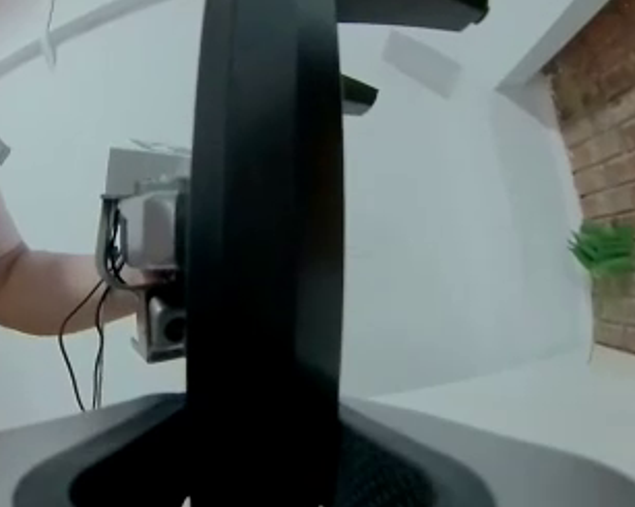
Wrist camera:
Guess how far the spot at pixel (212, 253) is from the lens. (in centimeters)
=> about 7.8 centimeters
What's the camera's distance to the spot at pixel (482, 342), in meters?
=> about 0.752 meters
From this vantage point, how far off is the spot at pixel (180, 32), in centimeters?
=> about 85.5 centimeters
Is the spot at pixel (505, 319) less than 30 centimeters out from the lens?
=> no
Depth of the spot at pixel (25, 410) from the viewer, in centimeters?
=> about 75.1 centimeters
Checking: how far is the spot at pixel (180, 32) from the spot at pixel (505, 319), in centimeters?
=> about 130.0 centimeters
